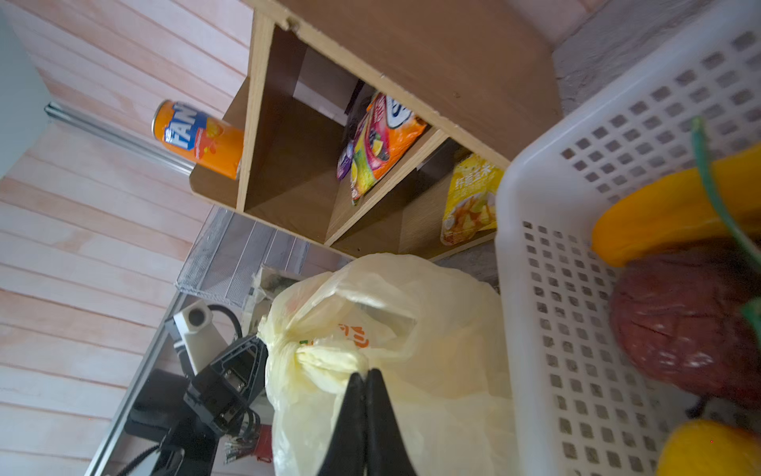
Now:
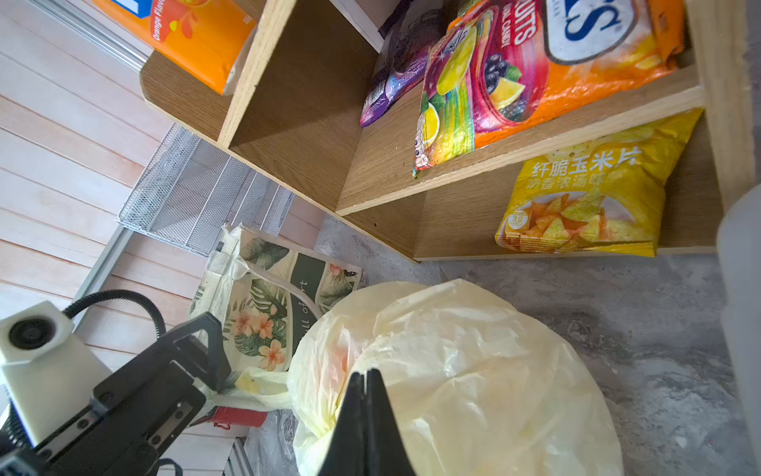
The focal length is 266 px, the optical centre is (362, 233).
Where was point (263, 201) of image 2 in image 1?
[285, 255]
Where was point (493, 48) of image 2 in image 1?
[371, 124]
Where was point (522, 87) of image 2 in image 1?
[382, 142]
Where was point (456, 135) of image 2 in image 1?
[365, 174]
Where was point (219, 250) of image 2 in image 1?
[251, 294]
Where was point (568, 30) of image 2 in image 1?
[393, 111]
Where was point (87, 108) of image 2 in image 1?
[154, 208]
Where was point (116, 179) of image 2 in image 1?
[174, 256]
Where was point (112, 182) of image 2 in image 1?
[171, 259]
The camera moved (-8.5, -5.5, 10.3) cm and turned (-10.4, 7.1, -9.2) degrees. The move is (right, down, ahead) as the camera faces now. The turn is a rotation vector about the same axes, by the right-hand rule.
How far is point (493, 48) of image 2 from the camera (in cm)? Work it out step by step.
Match in image 1: (371, 124)
Lens distortion: small, but non-square pixels can throw off triangulation
Depth by eye ≈ 16.8 cm
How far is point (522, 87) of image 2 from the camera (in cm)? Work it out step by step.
Match in image 1: (382, 142)
Lens distortion: small, but non-square pixels can throw off triangulation
Depth by eye ≈ 14.8 cm
